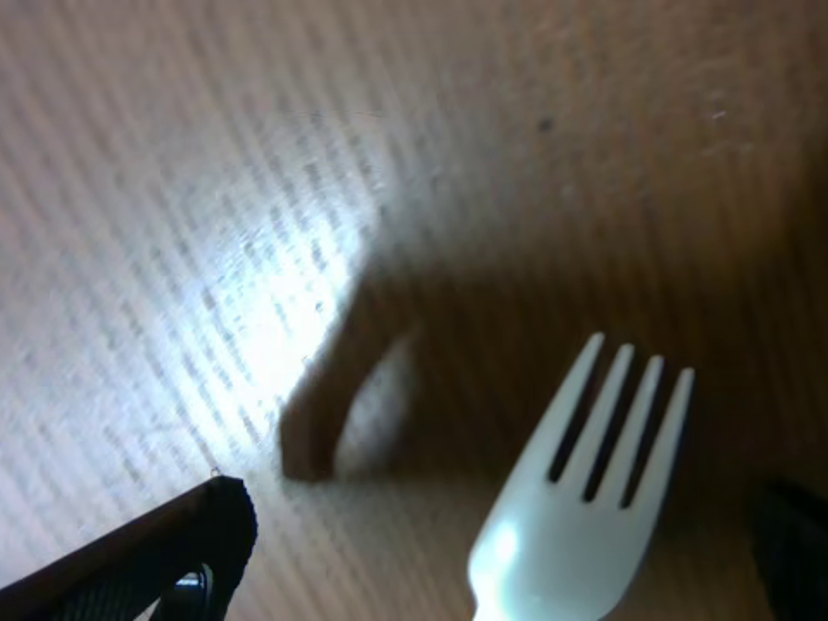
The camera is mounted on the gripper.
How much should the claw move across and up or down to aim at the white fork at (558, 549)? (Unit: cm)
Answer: 1.1 cm to the right, 0.3 cm down
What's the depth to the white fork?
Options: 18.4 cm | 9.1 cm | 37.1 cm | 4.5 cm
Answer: 9.1 cm
